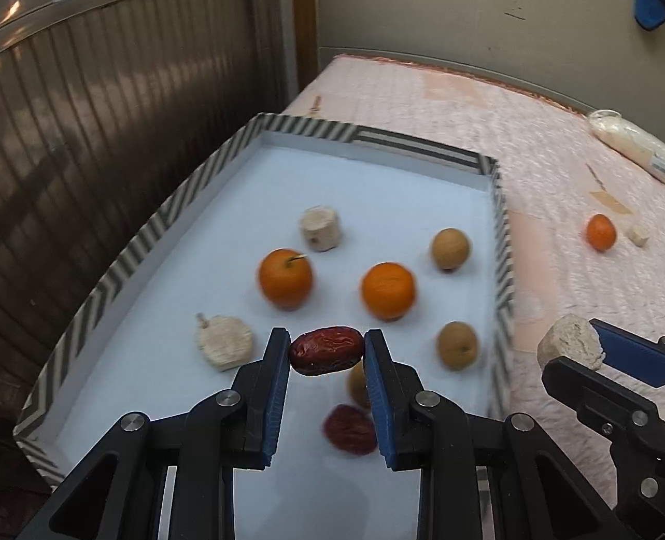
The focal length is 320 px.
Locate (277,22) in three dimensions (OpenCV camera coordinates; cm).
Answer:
(-11.3, -51.8, 51.3)

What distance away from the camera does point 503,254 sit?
0.178 metres

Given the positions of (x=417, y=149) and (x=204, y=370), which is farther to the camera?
(x=417, y=149)

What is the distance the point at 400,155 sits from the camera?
0.263 metres

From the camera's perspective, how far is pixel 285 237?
221 millimetres

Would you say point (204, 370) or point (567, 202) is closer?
point (204, 370)

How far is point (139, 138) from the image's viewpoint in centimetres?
30.3

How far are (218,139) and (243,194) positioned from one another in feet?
0.962

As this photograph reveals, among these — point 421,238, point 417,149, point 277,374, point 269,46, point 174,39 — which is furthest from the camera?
point 269,46

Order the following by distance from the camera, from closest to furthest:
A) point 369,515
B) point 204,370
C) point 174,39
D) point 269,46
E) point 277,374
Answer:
point 277,374 → point 369,515 → point 204,370 → point 174,39 → point 269,46

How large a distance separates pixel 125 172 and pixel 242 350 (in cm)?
28.2

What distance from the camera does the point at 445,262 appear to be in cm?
19.2

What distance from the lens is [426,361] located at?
166 mm

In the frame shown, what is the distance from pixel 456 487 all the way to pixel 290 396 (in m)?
0.116

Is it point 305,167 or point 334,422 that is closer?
point 334,422

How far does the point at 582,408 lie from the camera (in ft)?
0.275

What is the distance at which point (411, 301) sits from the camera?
0.560 feet

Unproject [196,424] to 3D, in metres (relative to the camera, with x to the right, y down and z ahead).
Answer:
(-0.033, 0.038, 0.066)

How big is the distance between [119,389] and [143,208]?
0.881 feet

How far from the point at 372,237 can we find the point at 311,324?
7.9cm

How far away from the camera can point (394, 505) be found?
0.119 metres

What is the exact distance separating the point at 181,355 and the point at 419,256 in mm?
164

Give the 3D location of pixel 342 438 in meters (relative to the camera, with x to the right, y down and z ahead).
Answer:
(0.005, 0.075, 0.128)
